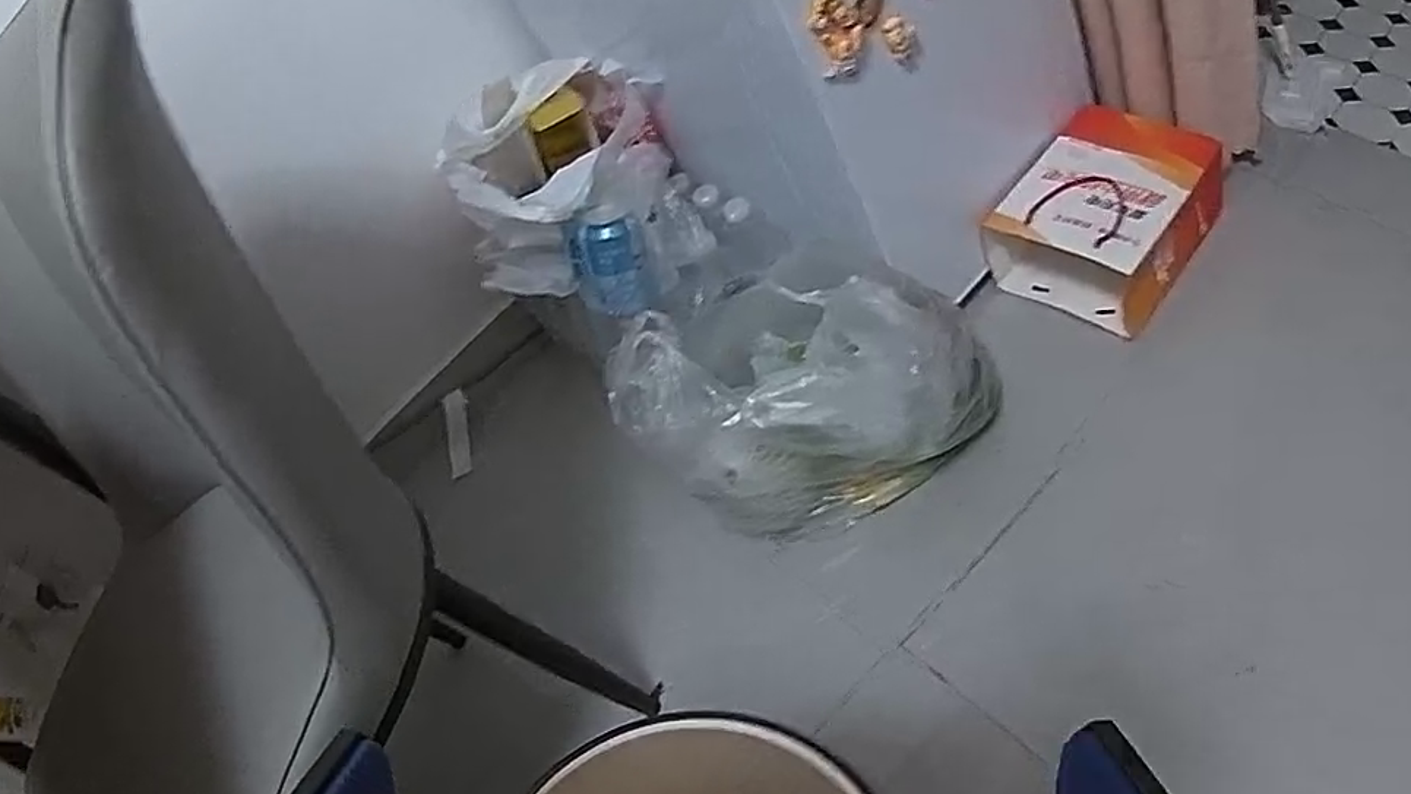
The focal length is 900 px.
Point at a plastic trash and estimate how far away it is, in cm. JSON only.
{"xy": [822, 386], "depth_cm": 83.6}
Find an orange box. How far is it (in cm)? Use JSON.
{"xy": [1123, 195], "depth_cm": 93.5}
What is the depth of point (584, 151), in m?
1.048
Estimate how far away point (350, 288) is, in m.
1.171
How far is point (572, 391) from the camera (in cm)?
129.3
